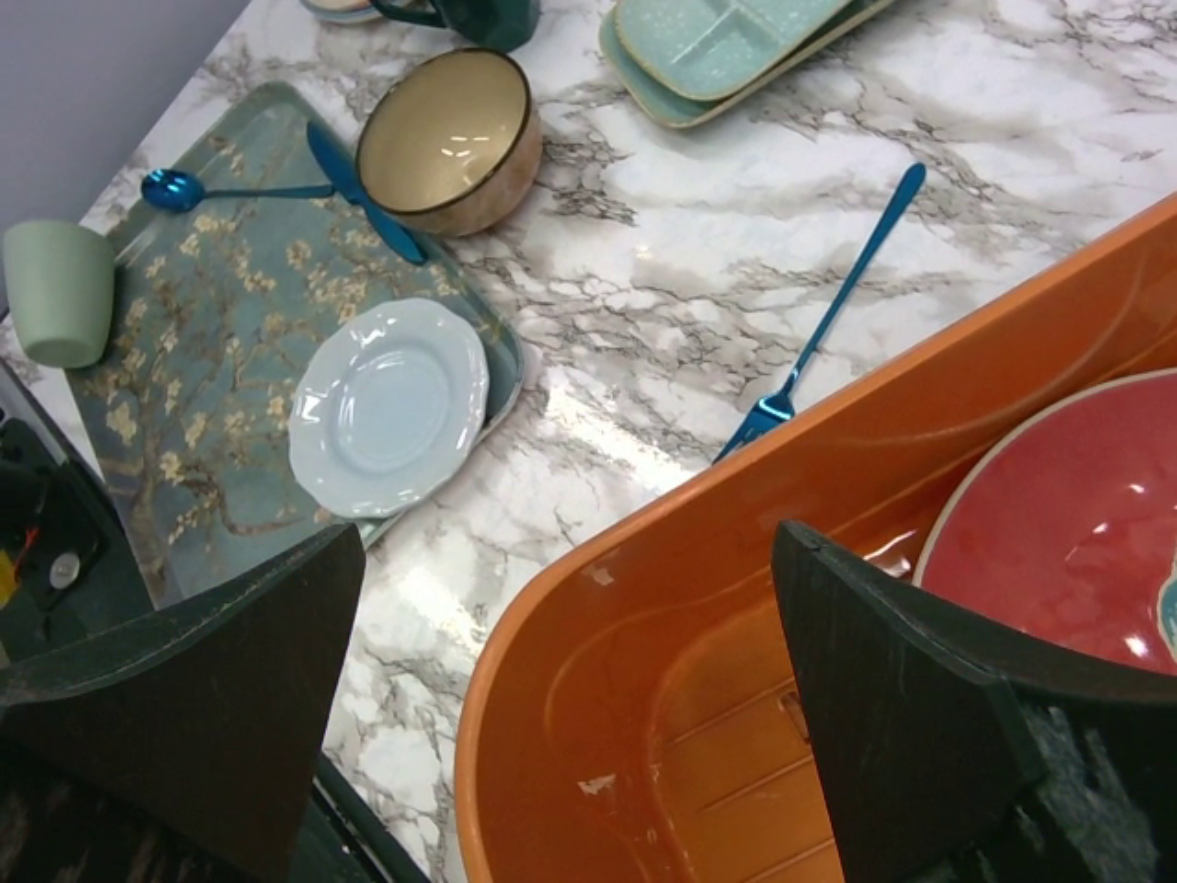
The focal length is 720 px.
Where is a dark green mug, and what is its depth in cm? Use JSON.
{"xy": [501, 26], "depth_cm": 52.7}
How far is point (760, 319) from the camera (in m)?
0.415
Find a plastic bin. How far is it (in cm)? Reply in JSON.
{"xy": [631, 736], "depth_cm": 31.3}
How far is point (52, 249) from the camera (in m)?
0.587
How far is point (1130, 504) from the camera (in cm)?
27.4
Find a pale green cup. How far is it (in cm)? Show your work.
Location: (59, 265)
Opposite edges: (57, 221), (57, 366)
Apparent size = 366 - 221 = 145 px
Actual size ≈ 12.2 cm
Depth = focal length × actual size / apparent size = 720 × 12.2 / 145 = 60.6 cm
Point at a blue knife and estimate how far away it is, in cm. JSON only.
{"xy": [333, 157], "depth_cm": 58.6}
